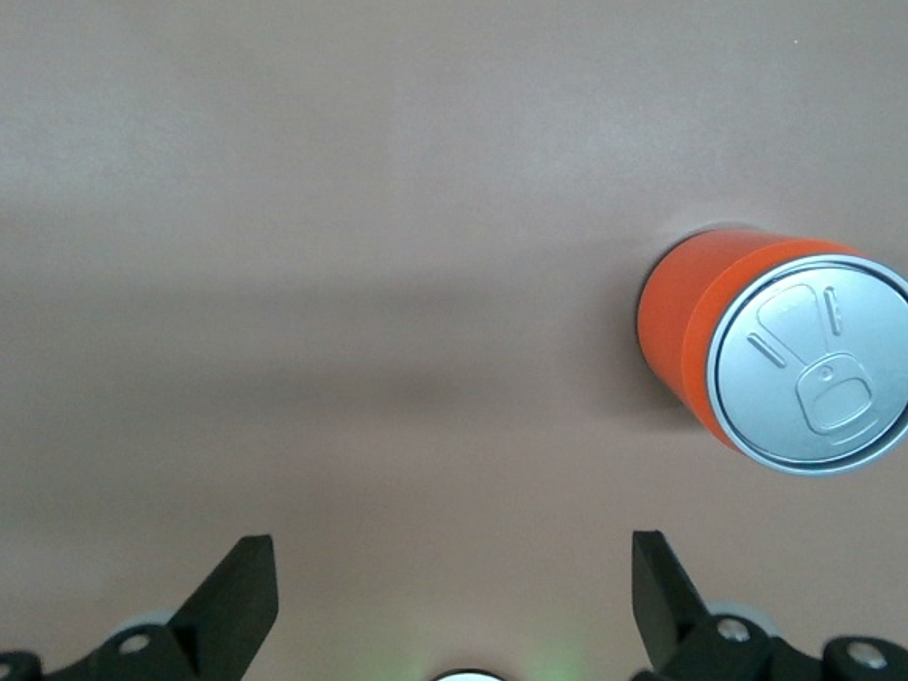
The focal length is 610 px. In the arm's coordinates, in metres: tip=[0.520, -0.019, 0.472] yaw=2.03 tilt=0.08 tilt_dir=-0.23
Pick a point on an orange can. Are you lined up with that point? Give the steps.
Orange can: at (788, 356)
Spot straight below the gripper: (503, 296)
Error right in the picture ≈ 0.209 m
Error up in the picture ≈ -0.017 m
Picture right, in the arm's axes = (cos(yaw), sin(yaw)) = (cos(2.03), sin(2.03)) = (-0.443, 0.896)
Picture up, in the arm's axes = (-sin(yaw), cos(yaw)) = (-0.896, -0.443)
Move = error right × picture right + error up × picture up = 0.209 × (-0.443, 0.896) + (-0.017) × (-0.896, -0.443) = (-0.077, 0.195) m
Target = tip + move = (0.520, -0.019) + (-0.077, 0.195) = (0.443, 0.176) m
Length of the move = √((-0.077)² + 0.195²) = 0.210 m
Lined up (within 0.02 m)? 0.210 ≥ 0.02, so no
